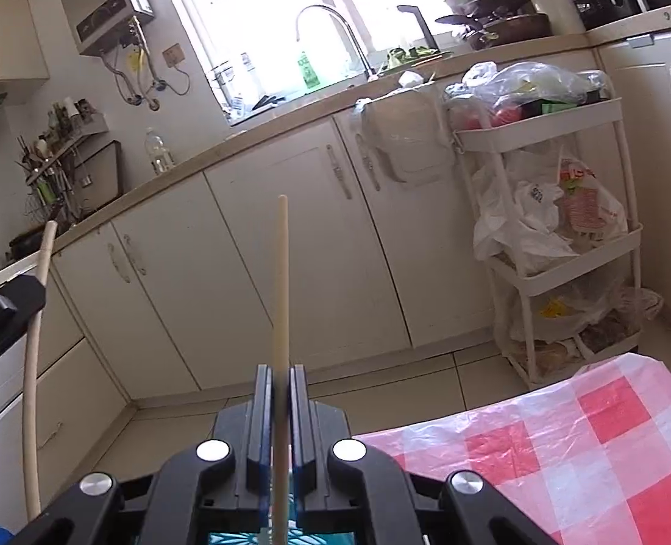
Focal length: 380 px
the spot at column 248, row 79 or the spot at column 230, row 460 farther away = spot at column 248, row 79
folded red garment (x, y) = no folded red garment in view
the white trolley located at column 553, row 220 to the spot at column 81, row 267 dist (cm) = 139
